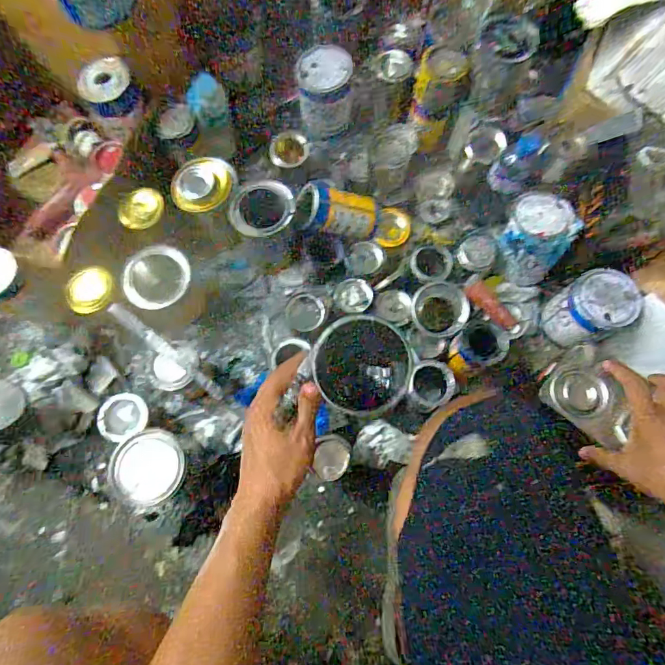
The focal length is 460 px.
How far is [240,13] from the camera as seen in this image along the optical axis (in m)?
0.77

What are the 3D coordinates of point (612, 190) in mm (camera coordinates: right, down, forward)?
(432, -219, 703)

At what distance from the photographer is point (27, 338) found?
0.81 metres

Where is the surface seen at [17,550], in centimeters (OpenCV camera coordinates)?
(-49.3, 34.2, 71.5)

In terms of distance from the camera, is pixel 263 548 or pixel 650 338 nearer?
pixel 263 548

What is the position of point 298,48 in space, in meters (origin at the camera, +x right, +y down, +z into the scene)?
(-0.061, -0.510, 0.818)

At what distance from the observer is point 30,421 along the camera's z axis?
0.74 metres

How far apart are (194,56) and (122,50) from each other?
11.1 centimetres

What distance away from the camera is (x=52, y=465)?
745 millimetres

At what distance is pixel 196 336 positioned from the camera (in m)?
0.81

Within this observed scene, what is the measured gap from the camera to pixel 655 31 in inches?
25.33

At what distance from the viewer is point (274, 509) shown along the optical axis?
413 mm

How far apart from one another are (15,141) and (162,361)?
1.746 ft

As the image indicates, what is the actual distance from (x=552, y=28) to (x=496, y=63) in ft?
0.60

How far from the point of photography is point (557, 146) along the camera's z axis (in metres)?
0.75

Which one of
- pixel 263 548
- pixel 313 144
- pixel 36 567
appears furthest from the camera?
pixel 313 144

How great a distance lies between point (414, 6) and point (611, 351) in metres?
0.76

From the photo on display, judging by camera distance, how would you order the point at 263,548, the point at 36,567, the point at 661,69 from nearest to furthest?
the point at 263,548 < the point at 661,69 < the point at 36,567

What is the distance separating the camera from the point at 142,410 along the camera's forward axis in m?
0.74

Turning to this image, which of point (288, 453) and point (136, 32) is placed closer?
point (288, 453)

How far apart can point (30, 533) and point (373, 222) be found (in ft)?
2.47

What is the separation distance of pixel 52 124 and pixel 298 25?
50.2cm
